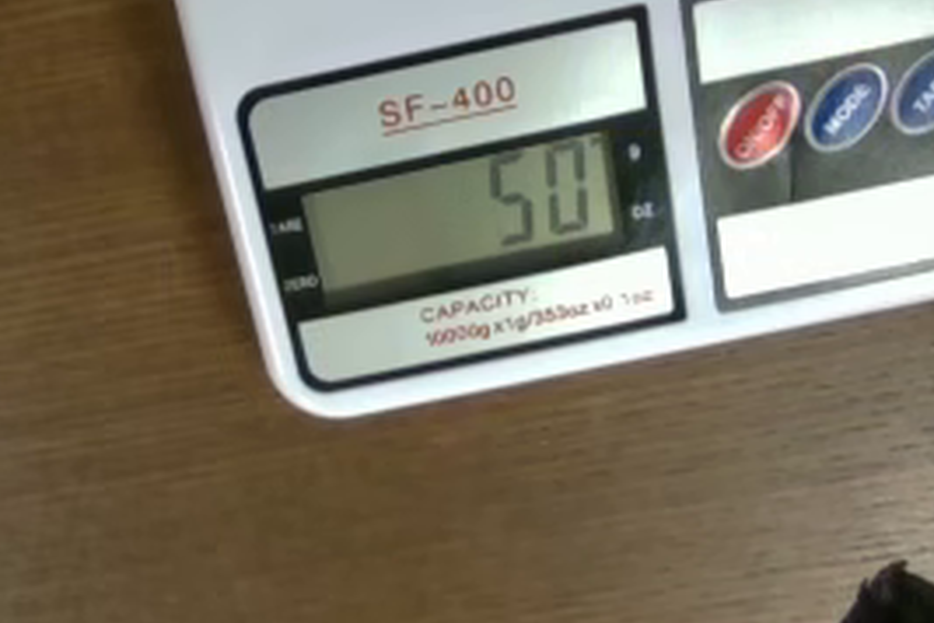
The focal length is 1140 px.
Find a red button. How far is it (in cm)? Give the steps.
Position in the image: (767, 113)
Edge pixels: (735, 169), (785, 81)
Size in the image = sqrt((785 - 735)^2 + (169 - 81)^2) = 101 px
True size: about 1.6 cm
Depth = focal length * true size / size in the image = 1140 * 1.6 / 101 = 18.1 cm
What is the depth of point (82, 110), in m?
0.21
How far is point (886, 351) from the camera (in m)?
0.21
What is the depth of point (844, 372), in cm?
21.6
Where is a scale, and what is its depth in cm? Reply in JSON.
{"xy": [666, 40], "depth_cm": 18.5}
